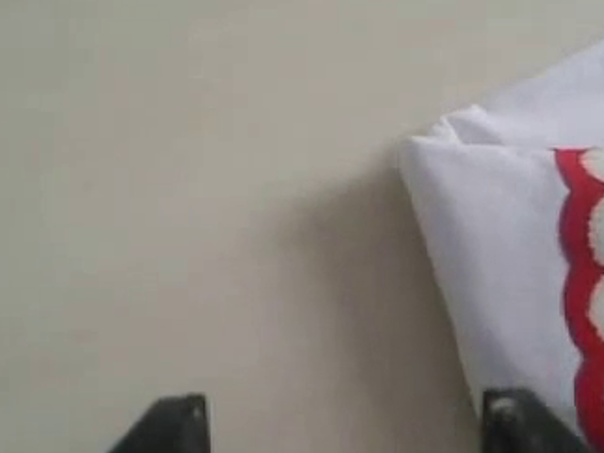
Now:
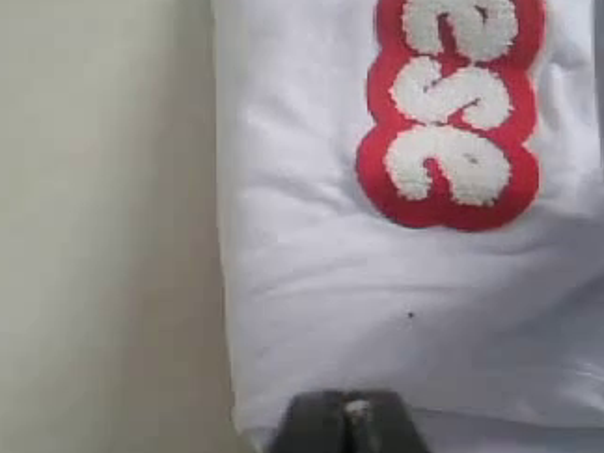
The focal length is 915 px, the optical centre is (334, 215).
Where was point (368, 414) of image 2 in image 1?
on the gripper
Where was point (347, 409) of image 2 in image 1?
on the gripper
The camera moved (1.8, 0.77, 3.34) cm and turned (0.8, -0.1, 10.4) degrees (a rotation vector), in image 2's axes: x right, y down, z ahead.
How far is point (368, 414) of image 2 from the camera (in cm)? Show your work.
In image 1: it moves with the camera, so can't triangulate
Depth by eye ~ 10.8 cm
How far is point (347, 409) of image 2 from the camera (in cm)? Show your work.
In image 1: it moves with the camera, so can't triangulate
Depth by eye ~ 10.9 cm
